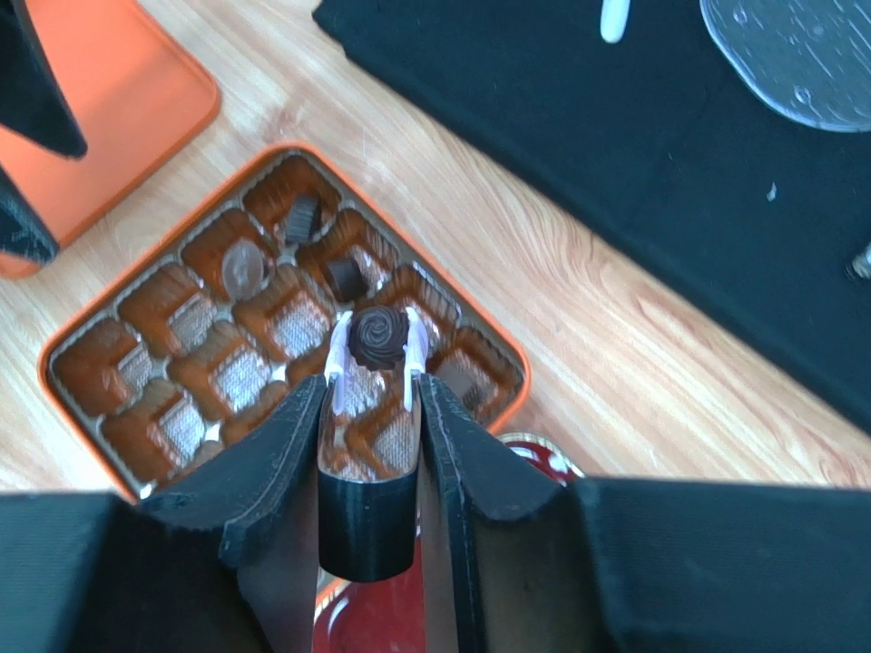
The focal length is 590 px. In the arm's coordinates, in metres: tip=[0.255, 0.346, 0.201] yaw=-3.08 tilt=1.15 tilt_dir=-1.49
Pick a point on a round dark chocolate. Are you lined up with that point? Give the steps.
Round dark chocolate: pixel (378, 335)
Where the gripper would land if lowered vertically: (390, 441)
Error right in the picture ≈ 0.005 m (measured in the arm's xy plane; from this camera angle, the point appears left of the landing spot)
Error up in the picture ≈ 0.011 m
Picture right, in the arm's axes = (cos(yaw), sin(yaw)) = (cos(-3.08), sin(-3.08)) = (-0.998, -0.062)
Picture up, in the arm's axes = (-sin(yaw), cos(yaw)) = (0.062, -0.998)
Move = error right × picture right + error up × picture up = 0.005 × (-0.998, -0.062) + 0.011 × (0.062, -0.998) = (-0.004, -0.011) m
New position = tip + move = (0.255, 0.346) + (-0.004, -0.011) = (0.251, 0.335) m
Length of the move = √((-0.004)² + (-0.011)²) = 0.012 m
Lined up (within 0.02 m)? 0.012 < 0.02, so yes
